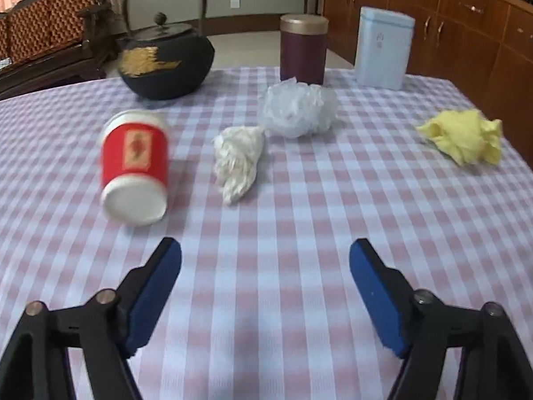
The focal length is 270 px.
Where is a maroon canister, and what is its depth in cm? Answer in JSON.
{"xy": [304, 48], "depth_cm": 34.9}
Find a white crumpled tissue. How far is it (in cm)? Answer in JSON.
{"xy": [238, 161], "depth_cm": 21.8}
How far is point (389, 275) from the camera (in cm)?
8.3
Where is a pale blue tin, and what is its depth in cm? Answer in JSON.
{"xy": [384, 46], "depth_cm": 35.1}
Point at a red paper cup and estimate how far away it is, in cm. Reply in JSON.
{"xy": [134, 167], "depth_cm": 18.1}
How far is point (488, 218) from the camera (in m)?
0.195
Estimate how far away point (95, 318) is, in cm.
6.0
